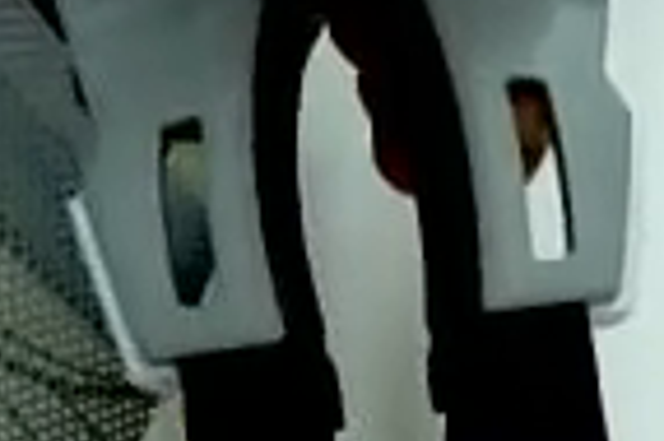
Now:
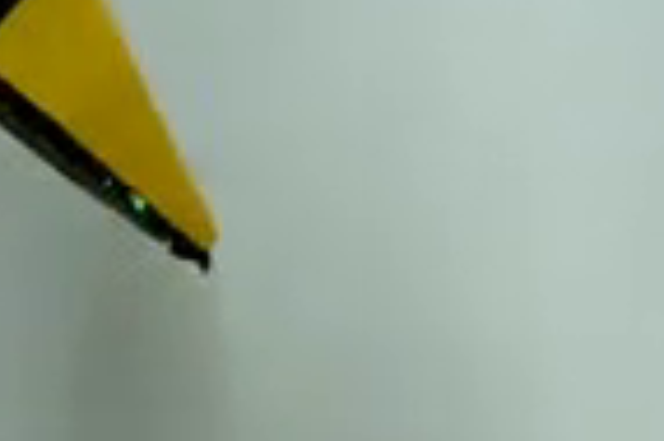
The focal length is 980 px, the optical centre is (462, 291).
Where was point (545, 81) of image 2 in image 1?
out of view
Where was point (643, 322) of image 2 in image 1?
out of view
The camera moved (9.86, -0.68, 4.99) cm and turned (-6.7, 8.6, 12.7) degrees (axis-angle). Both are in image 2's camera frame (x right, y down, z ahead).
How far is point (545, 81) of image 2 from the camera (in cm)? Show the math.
In image 1: out of view, so can't triangulate
Depth by eye ≈ 22.1 cm
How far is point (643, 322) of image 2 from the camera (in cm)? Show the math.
In image 1: out of view, so can't triangulate
Depth by eye ≈ 19.5 cm
